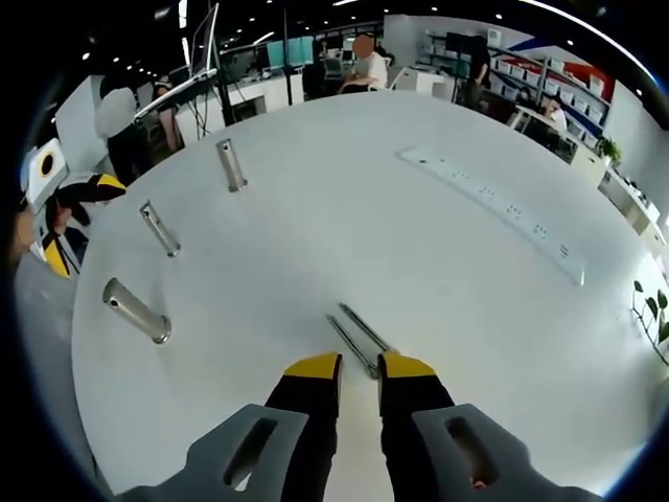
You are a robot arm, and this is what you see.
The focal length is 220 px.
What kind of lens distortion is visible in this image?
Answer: Strong wide-angle (fisheye) distortion
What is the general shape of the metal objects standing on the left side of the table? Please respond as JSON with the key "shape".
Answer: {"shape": "cylindrical"}
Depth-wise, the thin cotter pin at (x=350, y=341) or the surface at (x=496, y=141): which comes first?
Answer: the thin cotter pin at (x=350, y=341)
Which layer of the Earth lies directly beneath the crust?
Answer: The mantle
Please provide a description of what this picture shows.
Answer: A gripper with yellow-tipped fingers is positioned over a white table holding several metal pins and a white power strip, with people in an office in the background.
